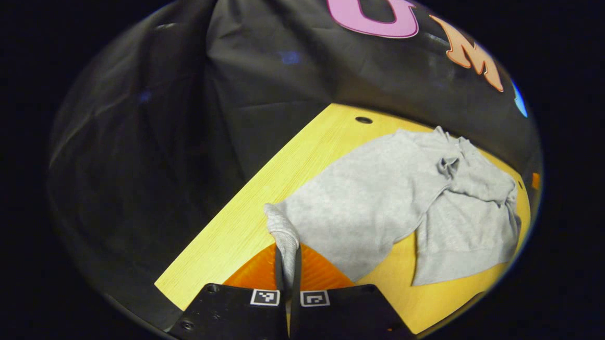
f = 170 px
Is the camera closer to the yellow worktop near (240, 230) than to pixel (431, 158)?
yep
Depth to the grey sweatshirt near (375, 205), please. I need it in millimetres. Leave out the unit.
199
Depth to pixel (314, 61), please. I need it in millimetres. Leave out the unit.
444
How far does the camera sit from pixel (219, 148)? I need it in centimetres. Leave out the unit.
59.5
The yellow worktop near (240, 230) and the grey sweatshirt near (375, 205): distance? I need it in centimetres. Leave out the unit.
17.9
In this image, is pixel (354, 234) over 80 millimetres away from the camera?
yep
